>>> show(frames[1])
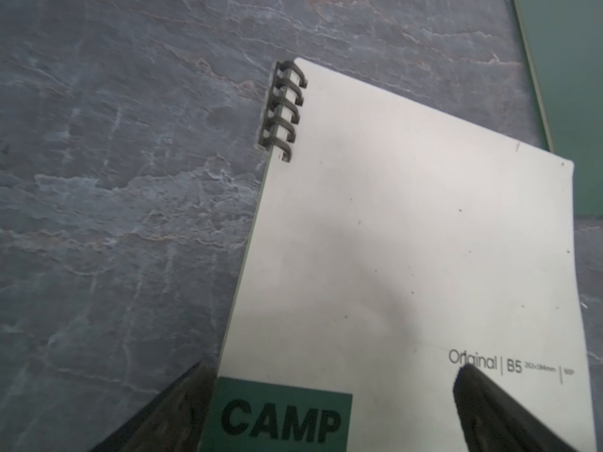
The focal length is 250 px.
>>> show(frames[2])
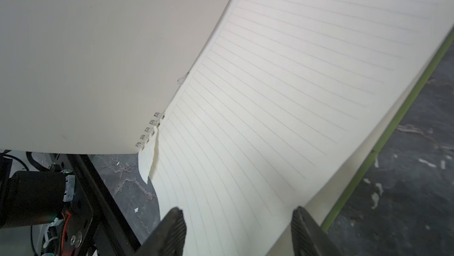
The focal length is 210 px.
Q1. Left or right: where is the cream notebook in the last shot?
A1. Left

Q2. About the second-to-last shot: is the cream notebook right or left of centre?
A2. Right

